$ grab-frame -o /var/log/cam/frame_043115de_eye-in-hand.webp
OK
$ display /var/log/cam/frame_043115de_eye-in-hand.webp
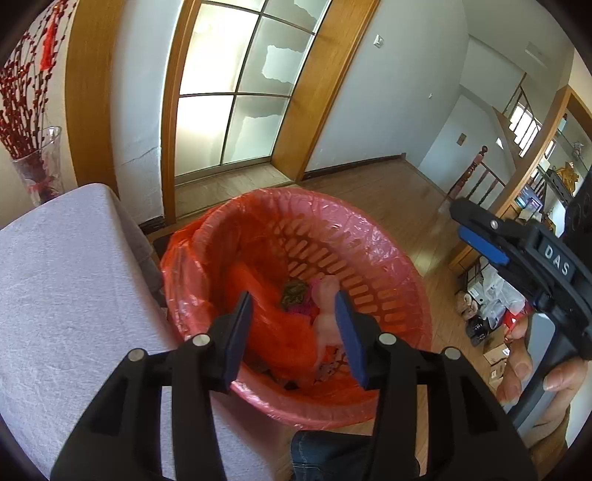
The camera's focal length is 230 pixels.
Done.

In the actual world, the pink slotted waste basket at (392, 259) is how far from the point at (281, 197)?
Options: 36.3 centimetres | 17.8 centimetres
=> 17.8 centimetres
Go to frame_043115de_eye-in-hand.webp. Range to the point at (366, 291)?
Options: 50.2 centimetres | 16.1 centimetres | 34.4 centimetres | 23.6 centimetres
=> 34.4 centimetres
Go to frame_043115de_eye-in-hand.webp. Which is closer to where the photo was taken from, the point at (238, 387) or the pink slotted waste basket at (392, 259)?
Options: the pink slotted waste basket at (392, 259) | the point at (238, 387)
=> the point at (238, 387)
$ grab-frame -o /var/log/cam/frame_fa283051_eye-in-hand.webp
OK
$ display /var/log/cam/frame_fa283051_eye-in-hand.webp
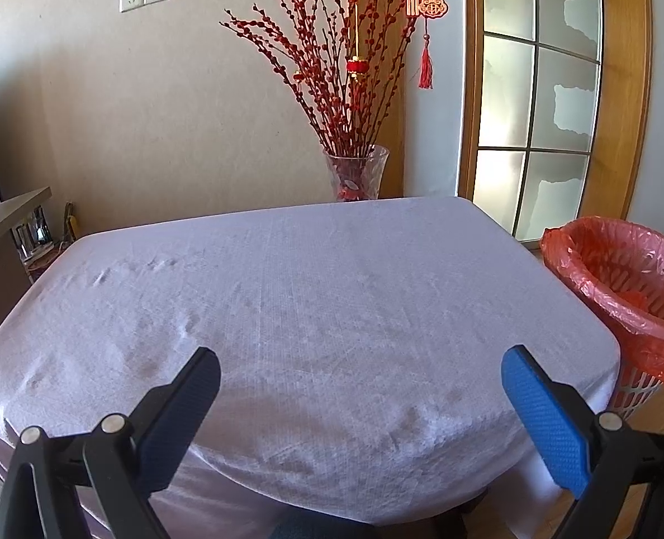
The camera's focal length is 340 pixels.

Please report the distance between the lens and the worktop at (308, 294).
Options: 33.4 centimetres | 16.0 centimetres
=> 33.4 centimetres
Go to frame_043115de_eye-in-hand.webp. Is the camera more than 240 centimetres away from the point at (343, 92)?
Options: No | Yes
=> No
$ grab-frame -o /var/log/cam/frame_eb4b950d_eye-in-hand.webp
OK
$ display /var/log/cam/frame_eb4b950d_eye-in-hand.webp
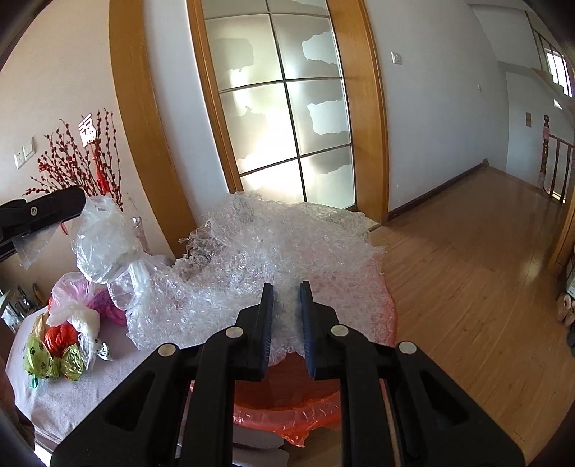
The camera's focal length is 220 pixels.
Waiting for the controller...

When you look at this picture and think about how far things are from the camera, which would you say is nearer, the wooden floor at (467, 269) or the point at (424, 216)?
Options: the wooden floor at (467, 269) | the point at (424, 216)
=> the wooden floor at (467, 269)
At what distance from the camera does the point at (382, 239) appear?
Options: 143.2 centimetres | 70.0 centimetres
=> 143.2 centimetres
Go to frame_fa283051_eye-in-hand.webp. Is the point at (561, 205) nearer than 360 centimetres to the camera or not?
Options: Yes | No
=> Yes
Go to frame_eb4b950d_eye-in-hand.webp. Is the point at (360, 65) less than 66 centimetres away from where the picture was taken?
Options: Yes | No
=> No
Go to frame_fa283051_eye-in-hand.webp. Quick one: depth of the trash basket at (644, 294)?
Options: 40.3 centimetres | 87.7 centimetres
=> 40.3 centimetres
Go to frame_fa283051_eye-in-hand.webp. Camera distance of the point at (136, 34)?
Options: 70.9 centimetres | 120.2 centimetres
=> 70.9 centimetres
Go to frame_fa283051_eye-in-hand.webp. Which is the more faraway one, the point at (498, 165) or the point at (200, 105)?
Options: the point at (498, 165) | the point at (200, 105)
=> the point at (498, 165)
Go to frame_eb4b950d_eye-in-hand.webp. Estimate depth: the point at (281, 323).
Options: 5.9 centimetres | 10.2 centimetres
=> 10.2 centimetres
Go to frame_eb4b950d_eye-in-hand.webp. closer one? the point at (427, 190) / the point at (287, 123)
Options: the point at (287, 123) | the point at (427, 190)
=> the point at (287, 123)
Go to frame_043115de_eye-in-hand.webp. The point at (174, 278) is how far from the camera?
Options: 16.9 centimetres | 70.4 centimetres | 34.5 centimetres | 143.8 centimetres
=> 16.9 centimetres
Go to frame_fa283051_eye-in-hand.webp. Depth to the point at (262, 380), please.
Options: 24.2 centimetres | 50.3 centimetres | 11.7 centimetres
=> 24.2 centimetres
